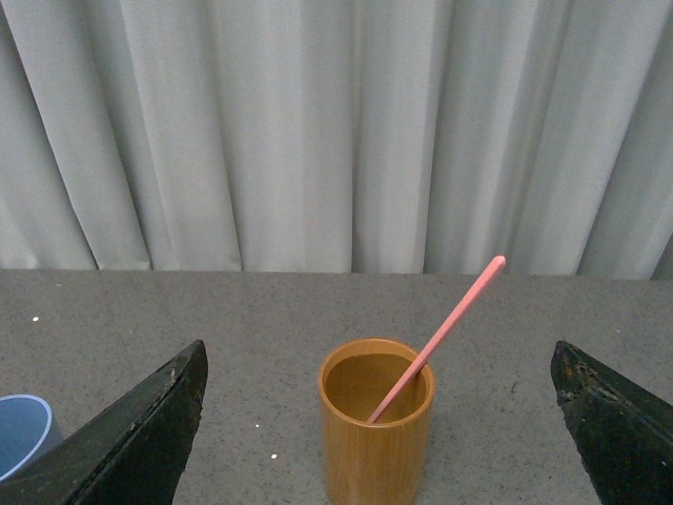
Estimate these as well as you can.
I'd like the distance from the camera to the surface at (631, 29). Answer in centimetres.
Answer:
Approximately 48.5 cm
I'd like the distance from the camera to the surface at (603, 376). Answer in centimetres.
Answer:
Approximately 8.4 cm
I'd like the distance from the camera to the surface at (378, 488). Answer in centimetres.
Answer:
Approximately 29.9 cm
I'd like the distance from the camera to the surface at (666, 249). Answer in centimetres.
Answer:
Approximately 64.9 cm
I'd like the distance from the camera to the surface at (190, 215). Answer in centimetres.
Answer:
Approximately 58.7 cm
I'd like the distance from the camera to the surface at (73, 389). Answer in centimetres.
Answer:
Approximately 44.8 cm
